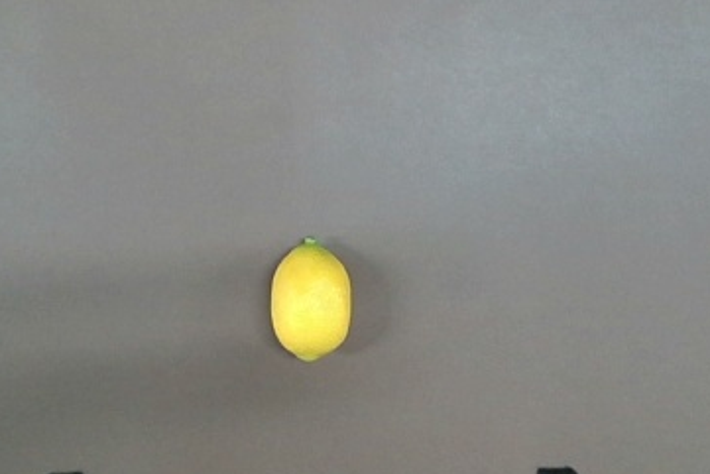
Tell me the actual length of the yellow lemon seen at x=311, y=301. (Unit: centimetres) Return JSON. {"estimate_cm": 9.2}
Quick check: width of the yellow lemon seen at x=311, y=301? (Unit: centimetres) Return JSON. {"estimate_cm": 6.2}
How far is the yellow lemon seen at x=311, y=301 from me, looking through this camera? (Unit: centimetres) Return JSON. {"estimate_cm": 55.5}
